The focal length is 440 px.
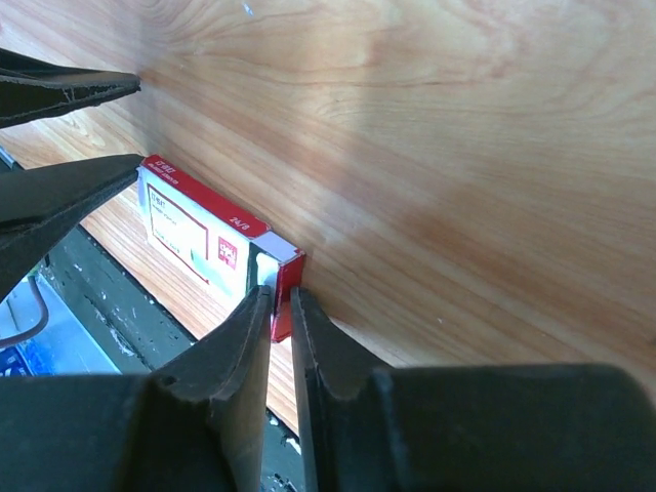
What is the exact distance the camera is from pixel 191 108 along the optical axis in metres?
0.152

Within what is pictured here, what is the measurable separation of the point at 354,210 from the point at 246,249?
0.041m

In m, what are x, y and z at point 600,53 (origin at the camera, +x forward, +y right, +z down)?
(0.074, 0.043, -0.031)

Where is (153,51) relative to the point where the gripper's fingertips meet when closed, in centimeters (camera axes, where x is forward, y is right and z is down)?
(0.6, -4.3, -8.8)

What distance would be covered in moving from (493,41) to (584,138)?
24mm

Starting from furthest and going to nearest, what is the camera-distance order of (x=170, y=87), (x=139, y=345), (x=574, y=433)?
1. (x=139, y=345)
2. (x=170, y=87)
3. (x=574, y=433)

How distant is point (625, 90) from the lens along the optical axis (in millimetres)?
74

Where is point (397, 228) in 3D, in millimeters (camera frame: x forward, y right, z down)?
(114, 17, -5)

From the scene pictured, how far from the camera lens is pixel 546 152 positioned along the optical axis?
0.085 m

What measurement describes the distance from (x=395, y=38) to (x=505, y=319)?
0.219ft

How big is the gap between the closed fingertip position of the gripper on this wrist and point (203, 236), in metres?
0.033

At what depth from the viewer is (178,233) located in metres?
0.167

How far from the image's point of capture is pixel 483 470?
3.1 cm

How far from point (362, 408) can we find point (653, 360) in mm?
73

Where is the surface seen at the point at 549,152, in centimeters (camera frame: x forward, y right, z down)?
(8.5, 4.0, -1.7)

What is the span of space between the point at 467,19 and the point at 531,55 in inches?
0.54

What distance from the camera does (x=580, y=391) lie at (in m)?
0.035

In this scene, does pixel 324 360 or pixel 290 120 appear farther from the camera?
pixel 290 120

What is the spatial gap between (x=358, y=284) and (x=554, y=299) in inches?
2.04

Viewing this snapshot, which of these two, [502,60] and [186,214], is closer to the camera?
[502,60]

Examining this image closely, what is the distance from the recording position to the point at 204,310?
205 mm

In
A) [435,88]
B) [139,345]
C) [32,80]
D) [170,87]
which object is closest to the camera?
[435,88]

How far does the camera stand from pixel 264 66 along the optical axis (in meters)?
0.122

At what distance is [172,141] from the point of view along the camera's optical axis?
0.551 ft

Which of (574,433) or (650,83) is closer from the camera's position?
(574,433)

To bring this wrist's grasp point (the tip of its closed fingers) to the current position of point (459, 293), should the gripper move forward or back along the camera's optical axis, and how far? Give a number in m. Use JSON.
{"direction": "back", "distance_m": 0.039}

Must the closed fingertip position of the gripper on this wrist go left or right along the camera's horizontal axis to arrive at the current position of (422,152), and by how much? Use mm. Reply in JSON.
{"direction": "right", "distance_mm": 42}
